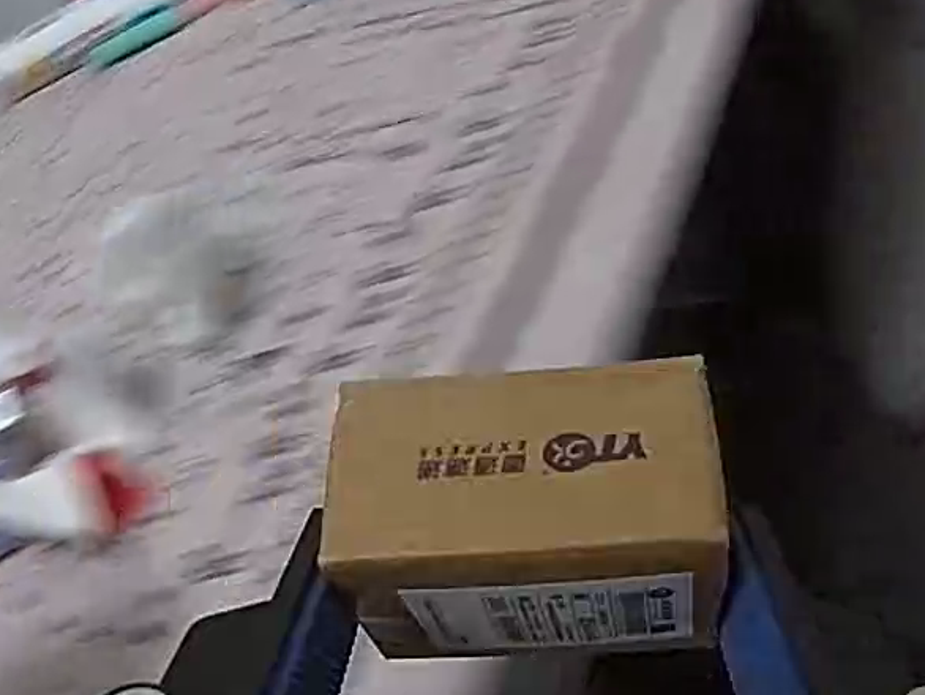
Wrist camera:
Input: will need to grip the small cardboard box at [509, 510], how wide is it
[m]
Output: 0.043 m
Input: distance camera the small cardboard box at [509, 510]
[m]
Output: 0.102 m
